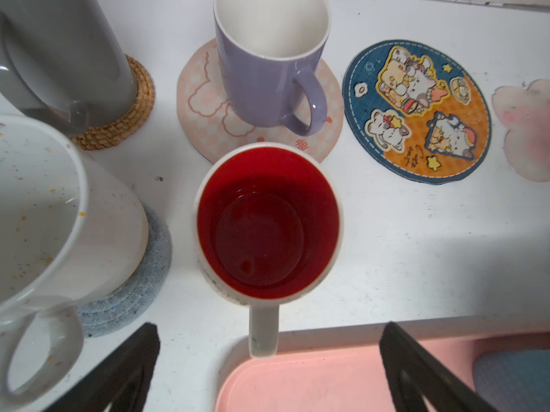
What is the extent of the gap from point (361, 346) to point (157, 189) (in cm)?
21.5

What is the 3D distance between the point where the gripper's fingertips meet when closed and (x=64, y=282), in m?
0.096

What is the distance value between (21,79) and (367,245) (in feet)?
0.874

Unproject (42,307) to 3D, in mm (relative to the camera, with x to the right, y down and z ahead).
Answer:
(-110, 45, 107)

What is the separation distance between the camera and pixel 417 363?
75 millimetres

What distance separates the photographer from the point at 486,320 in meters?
0.221

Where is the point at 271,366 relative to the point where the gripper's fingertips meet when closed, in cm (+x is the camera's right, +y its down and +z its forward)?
(0.0, 6.9, 8.7)

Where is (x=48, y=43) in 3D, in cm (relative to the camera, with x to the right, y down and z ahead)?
(-13.9, -9.4, 13.6)

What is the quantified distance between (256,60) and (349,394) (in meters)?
0.243

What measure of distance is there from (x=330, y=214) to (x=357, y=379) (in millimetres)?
138

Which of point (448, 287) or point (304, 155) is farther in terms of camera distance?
point (448, 287)

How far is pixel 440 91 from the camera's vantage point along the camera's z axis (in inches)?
11.11

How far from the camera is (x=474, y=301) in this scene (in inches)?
8.81

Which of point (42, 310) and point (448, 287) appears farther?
point (448, 287)

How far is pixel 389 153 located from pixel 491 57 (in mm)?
222

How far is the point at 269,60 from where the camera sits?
0.154 metres

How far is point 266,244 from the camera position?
20.1 centimetres

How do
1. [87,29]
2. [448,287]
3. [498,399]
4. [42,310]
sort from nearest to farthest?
[42,310], [87,29], [498,399], [448,287]

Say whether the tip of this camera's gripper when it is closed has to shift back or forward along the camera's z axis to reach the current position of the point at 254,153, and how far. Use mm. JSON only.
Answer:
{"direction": "forward", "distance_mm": 44}

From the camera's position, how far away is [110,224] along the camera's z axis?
12.2cm

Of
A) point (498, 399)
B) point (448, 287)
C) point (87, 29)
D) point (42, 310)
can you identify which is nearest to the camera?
point (42, 310)

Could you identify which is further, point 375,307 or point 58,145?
point 375,307

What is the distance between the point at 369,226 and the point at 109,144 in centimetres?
25.8

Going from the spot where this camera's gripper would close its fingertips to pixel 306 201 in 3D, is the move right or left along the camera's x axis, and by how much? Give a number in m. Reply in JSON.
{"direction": "right", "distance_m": 0.026}

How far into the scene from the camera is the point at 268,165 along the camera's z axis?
0.156m

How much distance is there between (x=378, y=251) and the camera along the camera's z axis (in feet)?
0.733

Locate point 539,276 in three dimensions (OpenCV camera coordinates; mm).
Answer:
(262, 66, 239)
